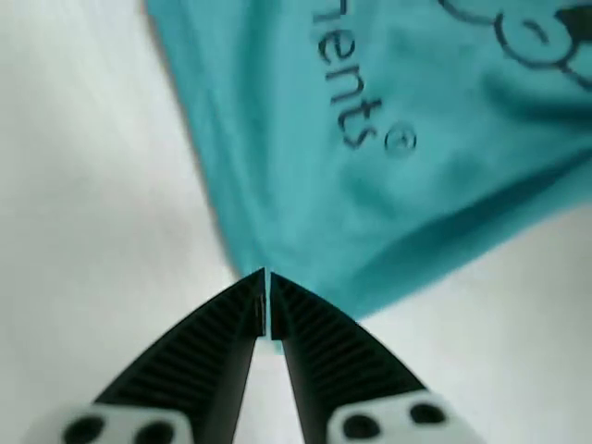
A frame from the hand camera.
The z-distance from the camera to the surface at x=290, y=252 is 18 centimeters.
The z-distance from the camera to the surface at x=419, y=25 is 16 centimeters.
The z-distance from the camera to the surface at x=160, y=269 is 20 centimeters.
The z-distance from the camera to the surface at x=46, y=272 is 21 centimeters.
